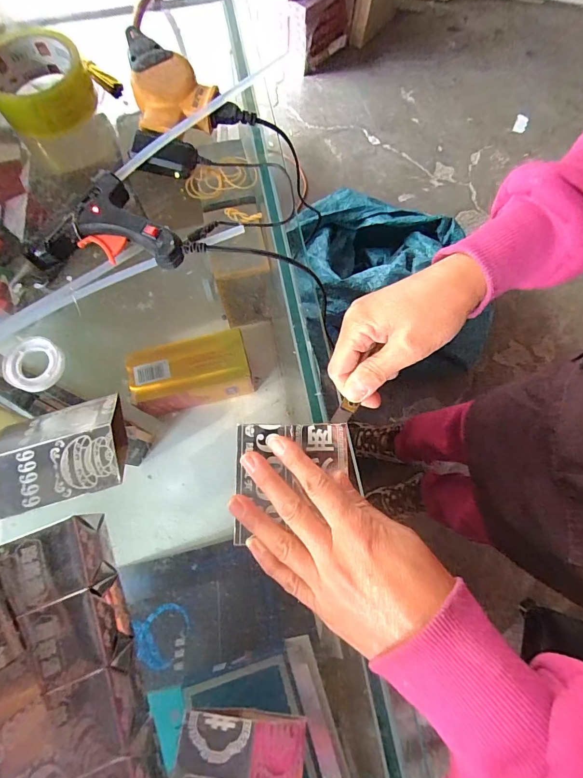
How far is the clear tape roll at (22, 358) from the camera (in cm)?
29.3
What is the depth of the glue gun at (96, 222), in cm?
31.0
